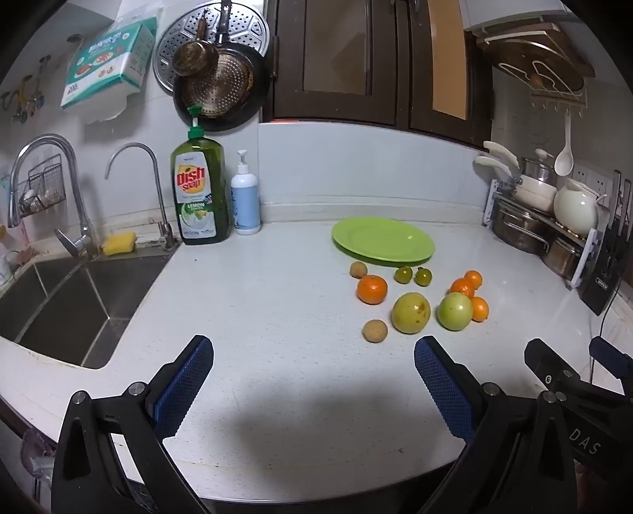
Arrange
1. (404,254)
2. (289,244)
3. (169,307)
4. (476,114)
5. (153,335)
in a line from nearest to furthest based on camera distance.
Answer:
(153,335) < (169,307) < (404,254) < (289,244) < (476,114)

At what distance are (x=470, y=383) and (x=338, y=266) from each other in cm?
35.5

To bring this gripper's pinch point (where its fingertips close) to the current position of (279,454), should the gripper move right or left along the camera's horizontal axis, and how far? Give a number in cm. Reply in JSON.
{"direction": "left", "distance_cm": 2.8}

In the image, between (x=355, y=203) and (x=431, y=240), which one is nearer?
(x=431, y=240)

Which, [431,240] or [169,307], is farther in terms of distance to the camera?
[431,240]

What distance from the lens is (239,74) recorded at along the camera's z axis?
375mm

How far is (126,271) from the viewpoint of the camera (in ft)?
1.568

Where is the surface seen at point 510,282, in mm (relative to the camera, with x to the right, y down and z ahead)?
(406, 29, 383)

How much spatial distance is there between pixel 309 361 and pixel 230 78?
547 millimetres

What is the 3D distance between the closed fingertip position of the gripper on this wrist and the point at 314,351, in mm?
141

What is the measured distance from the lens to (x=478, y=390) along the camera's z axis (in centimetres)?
6.1

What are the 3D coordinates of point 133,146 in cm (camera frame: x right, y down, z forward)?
(-45.5, -30.9, 43.1)

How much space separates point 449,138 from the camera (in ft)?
1.978

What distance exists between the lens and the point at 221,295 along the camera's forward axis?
0.339 meters

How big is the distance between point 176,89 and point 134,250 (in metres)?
0.404

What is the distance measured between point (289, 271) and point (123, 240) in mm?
462

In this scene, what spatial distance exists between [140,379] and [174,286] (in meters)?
0.184

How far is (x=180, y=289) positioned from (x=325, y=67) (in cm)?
63.8

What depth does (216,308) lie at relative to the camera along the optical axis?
1.027 ft

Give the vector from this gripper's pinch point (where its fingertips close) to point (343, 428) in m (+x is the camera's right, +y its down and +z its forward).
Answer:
(0.026, 0.105, 0.049)

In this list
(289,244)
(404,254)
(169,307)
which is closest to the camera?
(169,307)

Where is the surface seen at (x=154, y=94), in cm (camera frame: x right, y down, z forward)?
(-38.9, -42.4, 38.0)

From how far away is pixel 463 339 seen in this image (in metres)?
0.266

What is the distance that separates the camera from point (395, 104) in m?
0.545

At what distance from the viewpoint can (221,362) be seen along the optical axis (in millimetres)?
237

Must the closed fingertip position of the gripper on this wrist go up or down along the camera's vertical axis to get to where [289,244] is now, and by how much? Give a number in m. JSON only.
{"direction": "up", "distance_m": 0.084}

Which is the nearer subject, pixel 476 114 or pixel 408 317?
pixel 408 317
